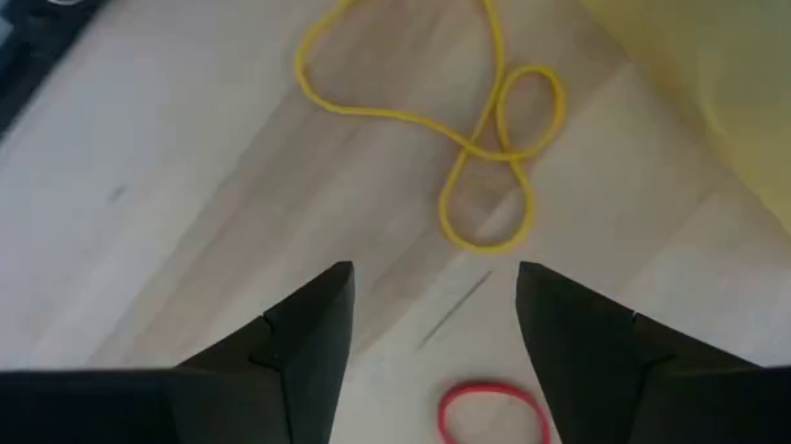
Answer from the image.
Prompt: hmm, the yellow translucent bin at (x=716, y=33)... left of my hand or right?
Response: right

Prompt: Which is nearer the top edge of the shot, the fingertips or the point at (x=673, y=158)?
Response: the point at (x=673, y=158)

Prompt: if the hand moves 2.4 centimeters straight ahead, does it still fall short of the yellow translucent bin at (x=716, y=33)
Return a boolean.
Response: true

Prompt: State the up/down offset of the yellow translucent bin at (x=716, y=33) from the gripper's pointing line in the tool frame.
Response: 6.2 centimeters up

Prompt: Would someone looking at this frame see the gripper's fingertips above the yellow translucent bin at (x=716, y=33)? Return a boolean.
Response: false

